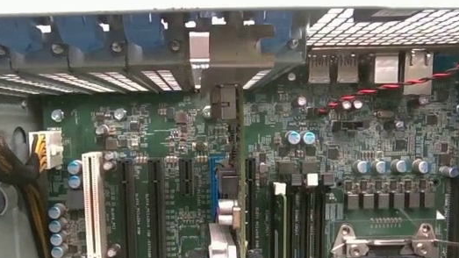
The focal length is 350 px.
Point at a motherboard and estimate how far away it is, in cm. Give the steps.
Position in the image: (345, 177)
Edges: (48, 180), (451, 197)
Size in the image = √((451 − 48)² + (197 − 180)²) = 403 px
Actual size ≈ 27.5 cm
Depth = focal length × actual size ÷ size in the image = 350 × 27.5 ÷ 403 = 23.9 cm
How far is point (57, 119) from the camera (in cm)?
22.6
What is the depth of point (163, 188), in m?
0.230
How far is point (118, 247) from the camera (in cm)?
23.4
